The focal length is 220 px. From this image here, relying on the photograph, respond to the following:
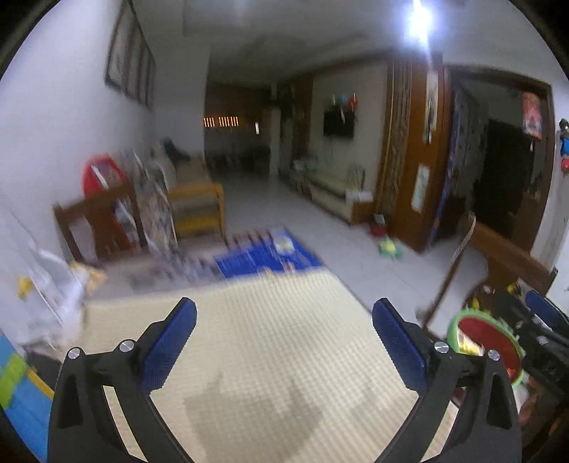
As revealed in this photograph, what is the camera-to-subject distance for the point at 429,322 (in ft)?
2.176

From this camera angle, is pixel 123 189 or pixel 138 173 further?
pixel 138 173

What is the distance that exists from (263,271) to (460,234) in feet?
11.696

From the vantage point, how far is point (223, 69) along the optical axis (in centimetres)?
309.9

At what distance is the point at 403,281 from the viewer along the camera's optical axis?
173.4 cm

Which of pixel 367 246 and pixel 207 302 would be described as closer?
pixel 207 302

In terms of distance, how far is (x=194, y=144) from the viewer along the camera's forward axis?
312.4 centimetres

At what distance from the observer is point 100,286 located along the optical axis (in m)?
0.439

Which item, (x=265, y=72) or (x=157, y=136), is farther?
(x=265, y=72)

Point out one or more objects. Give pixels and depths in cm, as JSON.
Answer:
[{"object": "bin", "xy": [453, 322], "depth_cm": 32.8}, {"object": "cream textured mat", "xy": [270, 335], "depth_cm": 39.0}]

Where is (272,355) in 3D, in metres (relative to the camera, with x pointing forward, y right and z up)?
(0.350, -0.022, -0.203)

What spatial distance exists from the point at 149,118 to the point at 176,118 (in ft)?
2.319

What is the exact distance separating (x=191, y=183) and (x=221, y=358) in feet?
9.444

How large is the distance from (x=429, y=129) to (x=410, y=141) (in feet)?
0.931

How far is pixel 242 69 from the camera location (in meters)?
3.254

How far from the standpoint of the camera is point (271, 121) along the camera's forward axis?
4432mm

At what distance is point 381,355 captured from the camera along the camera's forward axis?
0.343 m

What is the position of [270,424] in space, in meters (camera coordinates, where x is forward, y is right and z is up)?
(0.234, -0.021, -0.266)
